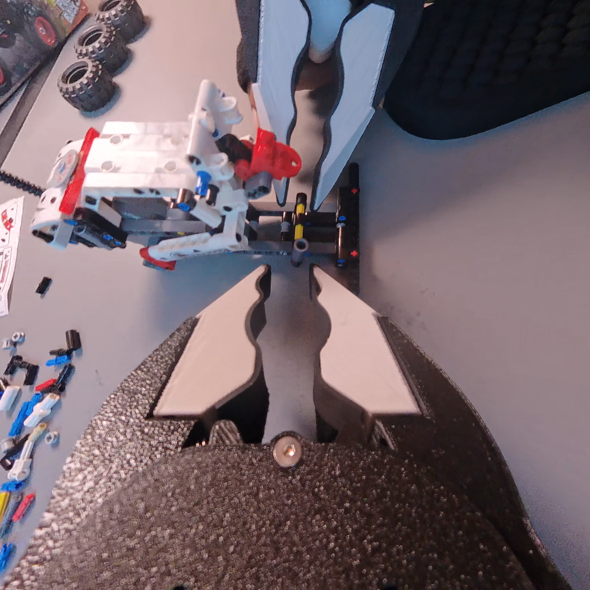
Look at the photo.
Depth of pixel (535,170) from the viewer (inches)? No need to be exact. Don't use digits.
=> Seven inches.
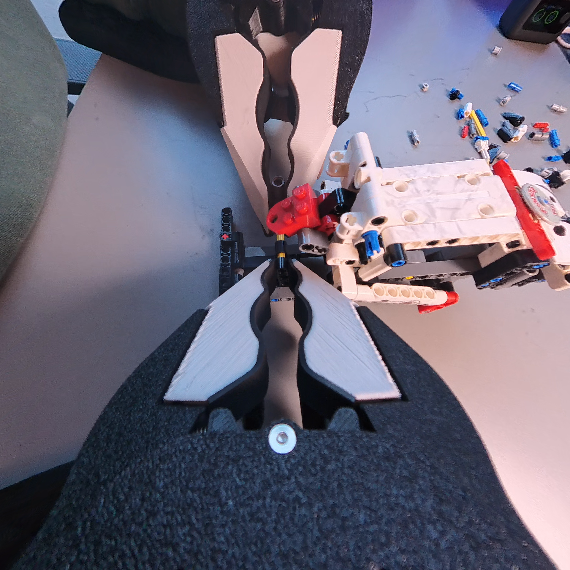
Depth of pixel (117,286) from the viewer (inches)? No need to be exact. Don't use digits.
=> Six inches.
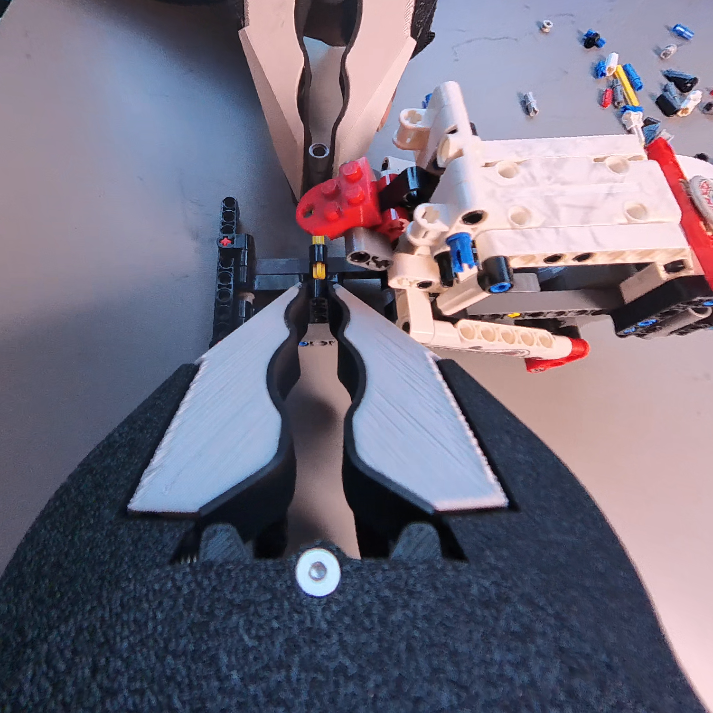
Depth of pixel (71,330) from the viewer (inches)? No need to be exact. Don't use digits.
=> Six inches.
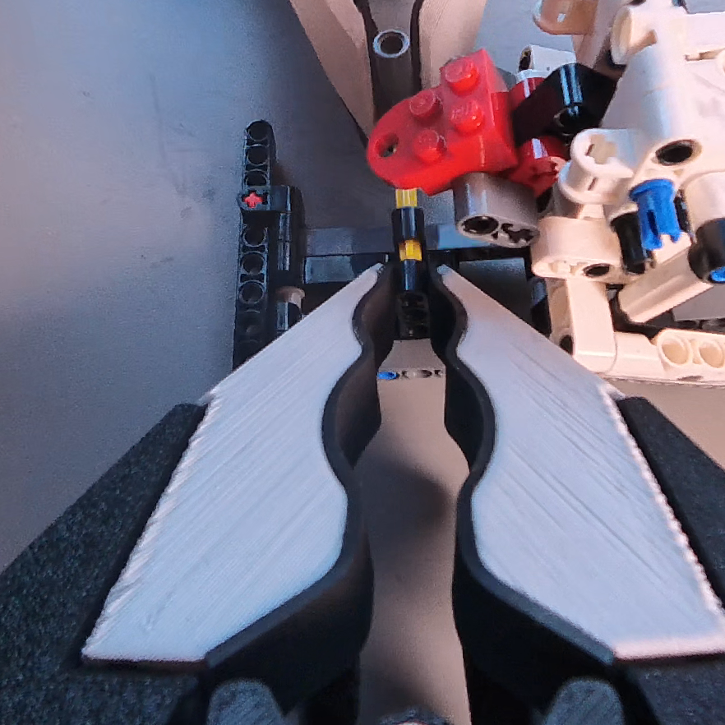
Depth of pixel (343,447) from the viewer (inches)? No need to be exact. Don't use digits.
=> Four inches.
